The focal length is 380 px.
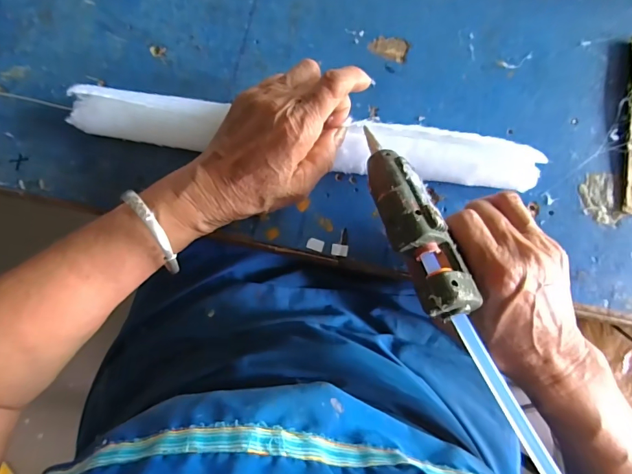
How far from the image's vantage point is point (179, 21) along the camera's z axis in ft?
0.94

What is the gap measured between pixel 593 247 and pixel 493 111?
132 mm

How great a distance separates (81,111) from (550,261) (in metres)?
0.31

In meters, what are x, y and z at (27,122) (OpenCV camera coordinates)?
(-0.215, -0.085, 0.266)

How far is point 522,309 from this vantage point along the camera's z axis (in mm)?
218

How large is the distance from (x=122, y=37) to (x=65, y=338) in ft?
0.74

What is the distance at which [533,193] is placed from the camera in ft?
1.02

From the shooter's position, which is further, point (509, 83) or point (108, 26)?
point (509, 83)

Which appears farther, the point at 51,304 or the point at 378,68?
the point at 378,68

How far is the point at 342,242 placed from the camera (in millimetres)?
287

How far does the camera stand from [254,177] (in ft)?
0.75

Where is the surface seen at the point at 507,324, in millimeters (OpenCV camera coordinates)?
(107, 50, 221)

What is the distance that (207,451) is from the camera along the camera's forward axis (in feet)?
0.53

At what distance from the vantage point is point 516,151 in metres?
0.28

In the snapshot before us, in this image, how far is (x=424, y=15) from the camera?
1.026ft

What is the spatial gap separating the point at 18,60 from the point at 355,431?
347 mm

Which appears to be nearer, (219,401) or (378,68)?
(219,401)

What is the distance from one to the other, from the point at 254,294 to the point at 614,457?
0.26 meters

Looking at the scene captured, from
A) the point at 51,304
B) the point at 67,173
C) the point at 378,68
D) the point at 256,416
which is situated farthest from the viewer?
the point at 378,68

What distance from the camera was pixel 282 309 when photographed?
13.42 inches

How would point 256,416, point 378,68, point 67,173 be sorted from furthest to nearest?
1. point 378,68
2. point 67,173
3. point 256,416

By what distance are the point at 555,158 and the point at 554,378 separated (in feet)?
0.58

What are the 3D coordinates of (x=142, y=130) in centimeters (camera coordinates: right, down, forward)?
(-12.5, -7.6, 26.1)
